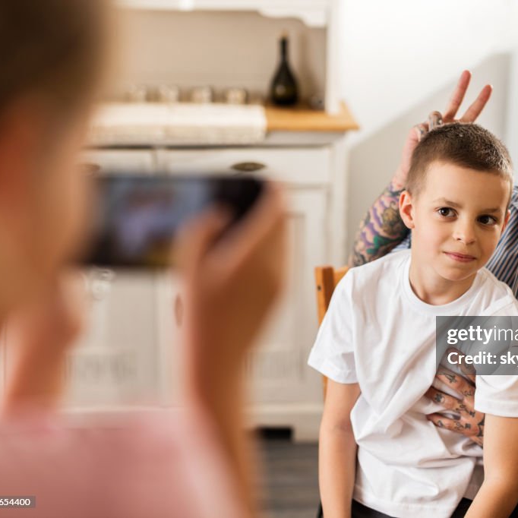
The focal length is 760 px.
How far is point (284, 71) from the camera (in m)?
2.705
